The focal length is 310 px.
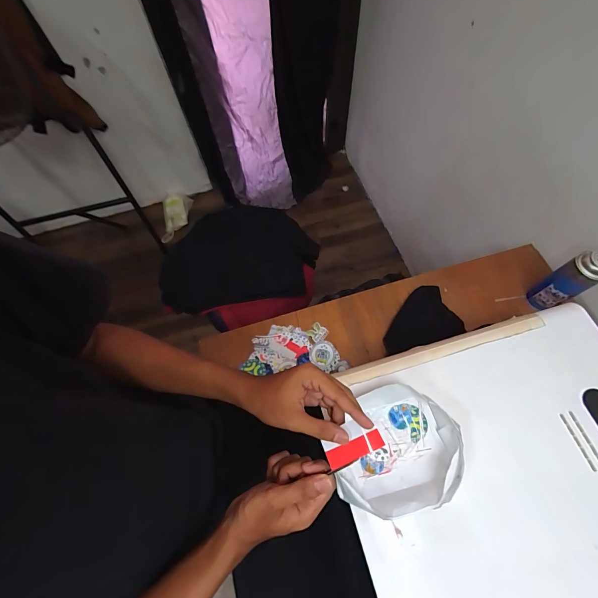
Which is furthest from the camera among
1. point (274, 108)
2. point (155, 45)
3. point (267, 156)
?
point (267, 156)

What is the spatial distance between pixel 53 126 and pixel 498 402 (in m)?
1.944

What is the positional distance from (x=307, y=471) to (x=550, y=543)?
373mm

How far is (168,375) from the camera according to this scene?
39.7 cm

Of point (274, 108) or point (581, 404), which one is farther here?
point (274, 108)

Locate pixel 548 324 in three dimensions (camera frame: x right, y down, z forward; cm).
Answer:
(44.0, 4.6, 54.2)

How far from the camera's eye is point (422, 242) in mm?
1740

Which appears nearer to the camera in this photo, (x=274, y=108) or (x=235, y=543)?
(x=235, y=543)

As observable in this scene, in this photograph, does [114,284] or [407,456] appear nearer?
[407,456]

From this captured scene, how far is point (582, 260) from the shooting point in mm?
607

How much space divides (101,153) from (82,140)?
293mm

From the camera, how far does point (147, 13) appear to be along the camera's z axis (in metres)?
1.137

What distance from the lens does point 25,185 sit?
5.178 ft

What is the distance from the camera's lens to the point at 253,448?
67.3 cm

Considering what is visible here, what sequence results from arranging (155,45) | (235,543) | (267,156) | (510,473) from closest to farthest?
1. (235,543)
2. (510,473)
3. (155,45)
4. (267,156)

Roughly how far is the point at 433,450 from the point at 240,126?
1.743m

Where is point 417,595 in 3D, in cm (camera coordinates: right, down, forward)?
(16.1, 40.3, 41.4)

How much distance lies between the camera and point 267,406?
14.24 inches

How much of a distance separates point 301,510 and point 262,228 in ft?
3.073

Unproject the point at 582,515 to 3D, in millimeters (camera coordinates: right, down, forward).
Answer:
(398, 305, 430)

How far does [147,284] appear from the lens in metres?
1.792

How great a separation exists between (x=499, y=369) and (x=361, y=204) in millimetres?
1522

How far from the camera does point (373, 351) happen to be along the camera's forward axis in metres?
0.710
